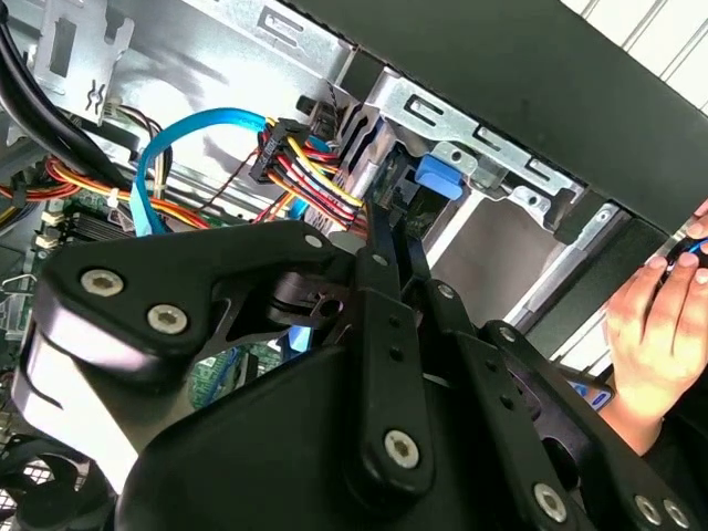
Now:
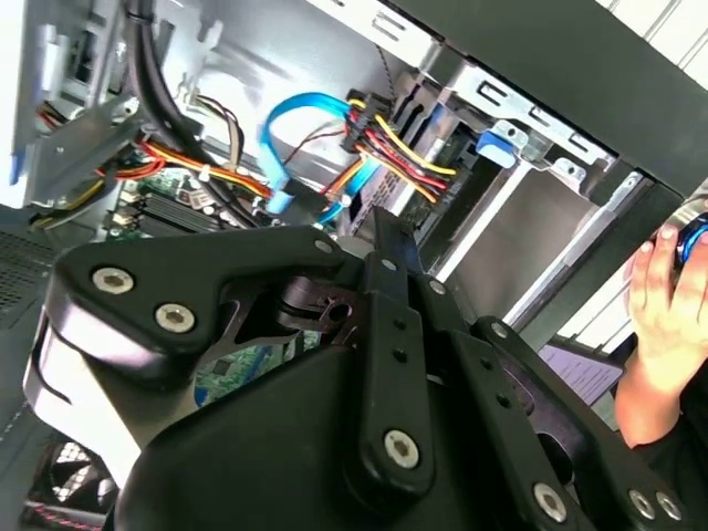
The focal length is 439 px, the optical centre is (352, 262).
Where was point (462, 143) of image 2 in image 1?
[401, 168]
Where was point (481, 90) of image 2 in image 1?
[411, 106]
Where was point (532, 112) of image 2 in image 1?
[477, 133]
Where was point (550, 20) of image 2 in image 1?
[491, 18]
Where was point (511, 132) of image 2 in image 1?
[456, 155]
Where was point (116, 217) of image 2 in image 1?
[39, 240]
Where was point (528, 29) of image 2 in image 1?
[463, 29]
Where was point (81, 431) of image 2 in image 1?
on the gripper
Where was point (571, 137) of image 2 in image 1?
[528, 163]
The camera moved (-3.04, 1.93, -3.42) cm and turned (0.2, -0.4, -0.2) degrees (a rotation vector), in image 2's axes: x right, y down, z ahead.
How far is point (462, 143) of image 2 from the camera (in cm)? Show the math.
Match in image 1: (401, 168)
Lens distortion: small
Corrected for the turn = (401, 168) rotated by (-0.2, 0.4, 0.2) degrees = (404, 170)
Disparity in x = 404 - 462 = -58 px
Pixels from centre = 404 - 352 = 52 px
Depth = (focal length * move right - pixels from centre * move ahead) / disparity = (439 * (-3.04) - 52 * (-3.42)) / (-58) = (-1334.56 - (-177.84)) / (-58) = -1156.72 / (-58) = 19.9 cm
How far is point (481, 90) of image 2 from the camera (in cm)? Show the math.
Match in image 1: (411, 106)
Lens distortion: small
Corrected for the turn = (411, 106) rotated by (-0.2, 0.4, 0.2) degrees = (415, 108)
Disparity in x = 415 - 481 = -66 px
Pixels from centre = 415 - 352 = 63 px
Depth = (focal length * move right - pixels from centre * move ahead) / disparity = (439 * (-3.04) - 63 * (-3.42)) / (-66) = (-1334.56 - (-215.46)) / (-66) = -1119.1 / (-66) = 17.0 cm
